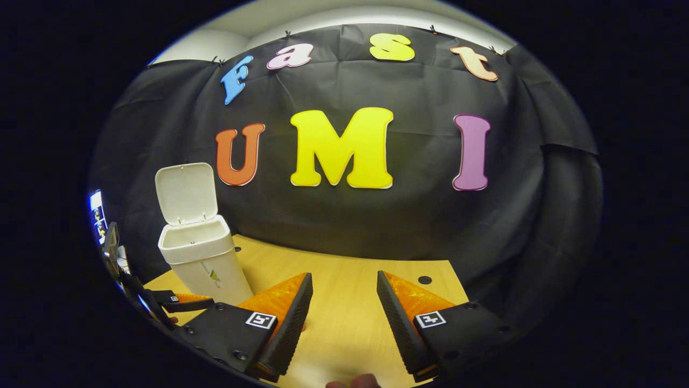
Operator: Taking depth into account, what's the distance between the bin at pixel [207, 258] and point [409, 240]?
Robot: roughly 67.6 centimetres
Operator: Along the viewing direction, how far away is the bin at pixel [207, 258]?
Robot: roughly 28.1 centimetres
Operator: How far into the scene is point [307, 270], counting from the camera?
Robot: roughly 61.7 centimetres
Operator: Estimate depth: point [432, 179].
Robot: roughly 53.2 centimetres
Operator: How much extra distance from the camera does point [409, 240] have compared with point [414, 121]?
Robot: roughly 14.4 centimetres
